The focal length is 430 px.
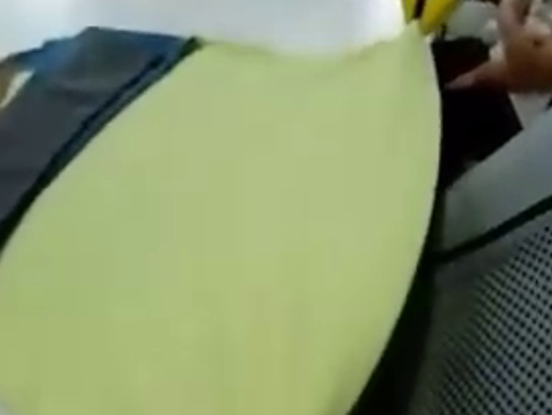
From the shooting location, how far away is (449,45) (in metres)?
1.063

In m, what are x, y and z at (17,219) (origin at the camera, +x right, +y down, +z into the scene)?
(-0.163, 0.001, 0.236)

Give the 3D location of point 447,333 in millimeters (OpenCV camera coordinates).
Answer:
(74, 52, 168)

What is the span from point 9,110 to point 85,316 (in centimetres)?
23.5

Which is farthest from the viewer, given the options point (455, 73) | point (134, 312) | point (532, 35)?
point (455, 73)

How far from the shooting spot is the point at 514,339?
132 mm

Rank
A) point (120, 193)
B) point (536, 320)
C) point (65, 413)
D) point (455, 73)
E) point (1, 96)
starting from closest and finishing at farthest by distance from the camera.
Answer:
point (536, 320) → point (65, 413) → point (120, 193) → point (1, 96) → point (455, 73)

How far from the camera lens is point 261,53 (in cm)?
38.1

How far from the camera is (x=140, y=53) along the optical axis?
1.221 ft

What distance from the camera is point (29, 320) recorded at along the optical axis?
193 mm

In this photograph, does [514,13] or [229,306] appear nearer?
[229,306]

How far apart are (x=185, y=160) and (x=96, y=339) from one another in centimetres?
12.9

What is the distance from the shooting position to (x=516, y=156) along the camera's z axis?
0.181 meters

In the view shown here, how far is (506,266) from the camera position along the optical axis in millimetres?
156

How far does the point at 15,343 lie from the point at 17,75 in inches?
11.26

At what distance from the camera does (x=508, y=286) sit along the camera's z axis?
0.489ft

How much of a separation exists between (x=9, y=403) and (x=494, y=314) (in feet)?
0.734

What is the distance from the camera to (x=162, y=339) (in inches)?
7.61

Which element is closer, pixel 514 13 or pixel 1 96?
pixel 1 96

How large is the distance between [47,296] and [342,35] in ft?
1.269

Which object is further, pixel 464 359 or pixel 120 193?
pixel 120 193

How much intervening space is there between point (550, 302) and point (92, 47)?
0.423m

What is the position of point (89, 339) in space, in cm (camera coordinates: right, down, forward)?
(-9.2, 6.1, 19.0)
